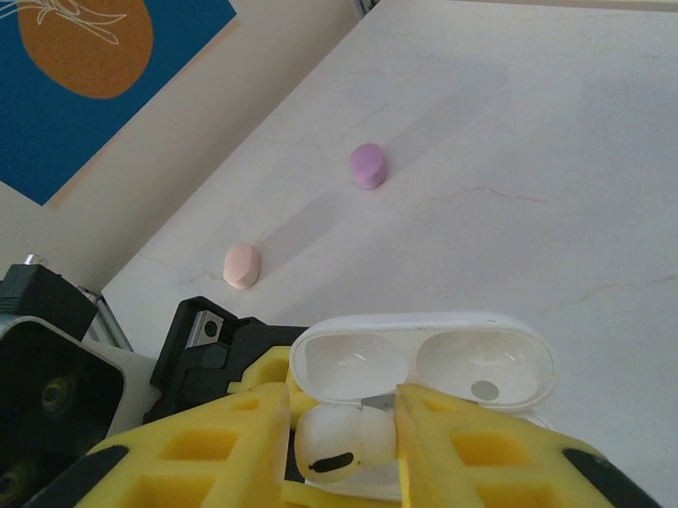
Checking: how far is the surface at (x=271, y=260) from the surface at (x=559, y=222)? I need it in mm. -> 322 mm
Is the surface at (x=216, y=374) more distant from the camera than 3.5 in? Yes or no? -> yes
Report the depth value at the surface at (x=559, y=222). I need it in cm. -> 38.9 cm
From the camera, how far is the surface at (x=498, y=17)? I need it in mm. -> 581 mm
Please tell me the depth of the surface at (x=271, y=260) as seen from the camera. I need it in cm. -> 52.2 cm
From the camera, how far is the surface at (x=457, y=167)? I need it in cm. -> 47.5 cm
